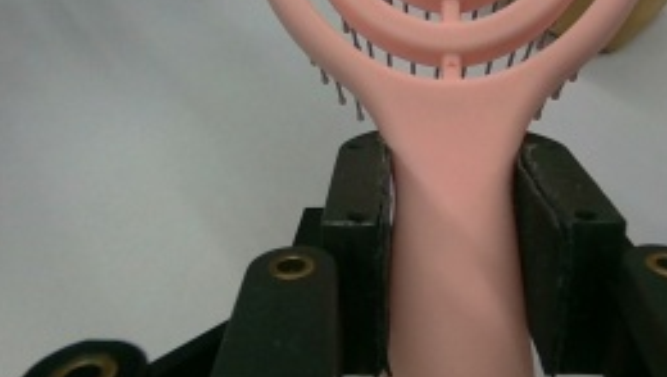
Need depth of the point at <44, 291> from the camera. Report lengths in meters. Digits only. 0.215
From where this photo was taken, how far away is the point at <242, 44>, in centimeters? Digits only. 28.1
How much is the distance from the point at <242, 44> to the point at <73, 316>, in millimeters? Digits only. 144
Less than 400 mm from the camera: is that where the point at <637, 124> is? Yes
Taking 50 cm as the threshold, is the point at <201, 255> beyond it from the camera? No
